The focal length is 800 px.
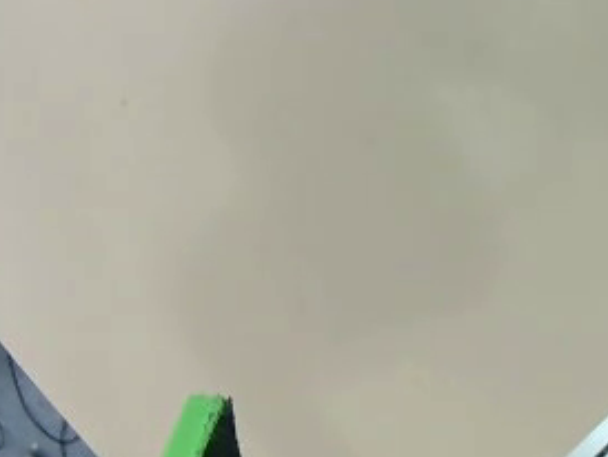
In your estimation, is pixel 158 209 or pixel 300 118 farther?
pixel 158 209

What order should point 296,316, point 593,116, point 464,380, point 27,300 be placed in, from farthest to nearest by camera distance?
point 27,300, point 296,316, point 464,380, point 593,116

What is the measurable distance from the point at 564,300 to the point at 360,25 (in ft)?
0.748

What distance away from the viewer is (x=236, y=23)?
55.9cm

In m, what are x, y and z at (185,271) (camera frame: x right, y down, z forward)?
(-0.087, 0.031, 0.583)

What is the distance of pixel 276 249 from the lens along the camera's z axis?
56.0 cm

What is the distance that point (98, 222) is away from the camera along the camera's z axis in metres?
0.604

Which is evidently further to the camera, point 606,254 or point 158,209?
point 158,209

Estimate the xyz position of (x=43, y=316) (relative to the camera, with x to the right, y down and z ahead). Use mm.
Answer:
(-211, 71, 627)

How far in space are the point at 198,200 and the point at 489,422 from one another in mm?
254

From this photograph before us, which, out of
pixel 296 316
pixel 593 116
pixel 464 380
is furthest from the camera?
pixel 296 316

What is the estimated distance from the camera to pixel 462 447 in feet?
1.730

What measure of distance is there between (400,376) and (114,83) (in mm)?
299

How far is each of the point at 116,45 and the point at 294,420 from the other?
304 millimetres

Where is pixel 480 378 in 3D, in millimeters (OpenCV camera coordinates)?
(115, 100, 521)

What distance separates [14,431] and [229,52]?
1.446 metres

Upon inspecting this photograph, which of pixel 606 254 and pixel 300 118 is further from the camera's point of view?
pixel 300 118

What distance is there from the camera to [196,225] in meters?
0.578

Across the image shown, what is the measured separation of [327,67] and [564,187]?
0.584 ft

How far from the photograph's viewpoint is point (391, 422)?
1.778 feet

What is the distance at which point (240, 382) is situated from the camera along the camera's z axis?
22.65 inches

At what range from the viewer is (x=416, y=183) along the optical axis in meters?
0.526

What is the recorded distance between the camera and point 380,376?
54.2 centimetres
